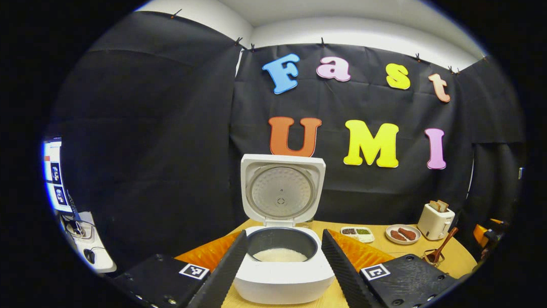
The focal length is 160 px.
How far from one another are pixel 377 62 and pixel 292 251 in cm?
130.5

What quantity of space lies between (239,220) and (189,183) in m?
0.491

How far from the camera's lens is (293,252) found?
40.0 centimetres

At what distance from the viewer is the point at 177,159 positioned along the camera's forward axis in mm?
725

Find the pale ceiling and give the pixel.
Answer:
(322, 3)

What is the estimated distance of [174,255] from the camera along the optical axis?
631 mm

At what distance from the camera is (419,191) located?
666 mm

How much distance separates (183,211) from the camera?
74.1 centimetres

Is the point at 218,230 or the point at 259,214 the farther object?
the point at 218,230

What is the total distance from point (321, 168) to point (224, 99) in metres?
0.814

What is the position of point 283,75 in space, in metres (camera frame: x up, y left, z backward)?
(0.604, -0.050, -0.966)

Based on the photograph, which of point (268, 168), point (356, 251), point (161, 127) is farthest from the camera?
point (161, 127)

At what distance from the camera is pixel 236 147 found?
995 millimetres

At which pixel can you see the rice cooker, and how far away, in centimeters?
[283, 276], 20.0 centimeters

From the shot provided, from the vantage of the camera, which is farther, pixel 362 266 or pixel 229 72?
pixel 229 72

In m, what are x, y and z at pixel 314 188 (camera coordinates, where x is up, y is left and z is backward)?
(-0.110, -0.115, -0.436)

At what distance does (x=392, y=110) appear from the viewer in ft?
2.526

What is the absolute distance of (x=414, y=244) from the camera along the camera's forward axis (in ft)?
1.274

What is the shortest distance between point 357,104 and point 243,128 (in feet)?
2.391
